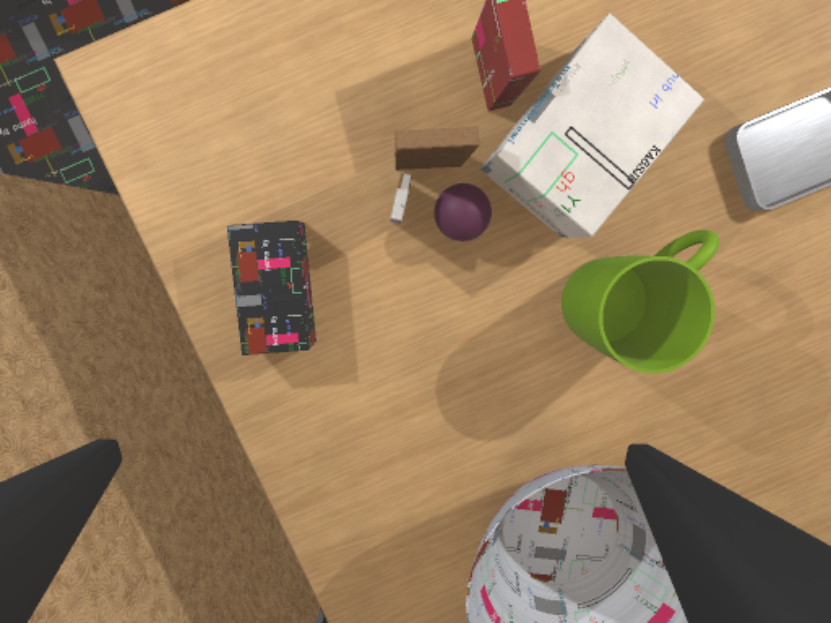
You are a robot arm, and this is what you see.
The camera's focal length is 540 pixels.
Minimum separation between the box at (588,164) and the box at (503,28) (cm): 1.2 centimeters
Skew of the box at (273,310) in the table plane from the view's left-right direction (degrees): 86 deg
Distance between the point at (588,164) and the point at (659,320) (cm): 13.8 centimeters
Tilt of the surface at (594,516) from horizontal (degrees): 0 deg
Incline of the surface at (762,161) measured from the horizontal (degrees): 0 deg
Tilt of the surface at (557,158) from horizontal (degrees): 0 deg
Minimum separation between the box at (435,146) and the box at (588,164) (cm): 1.5 centimeters
